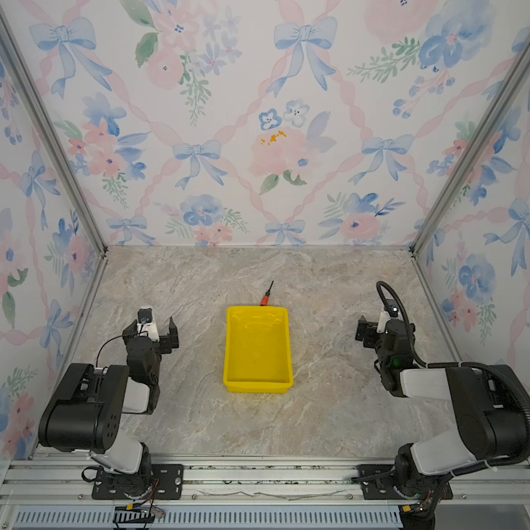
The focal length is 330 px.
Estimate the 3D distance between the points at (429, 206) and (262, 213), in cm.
56.8
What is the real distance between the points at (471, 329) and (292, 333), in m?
0.53
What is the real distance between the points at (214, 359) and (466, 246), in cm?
83.4
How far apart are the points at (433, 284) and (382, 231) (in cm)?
26.1
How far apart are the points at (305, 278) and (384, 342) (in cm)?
42.3
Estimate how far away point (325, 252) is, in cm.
121.7
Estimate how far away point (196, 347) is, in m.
0.97
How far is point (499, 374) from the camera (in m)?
0.47
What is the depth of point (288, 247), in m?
1.25
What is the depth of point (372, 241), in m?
1.25
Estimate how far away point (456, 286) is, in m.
1.04
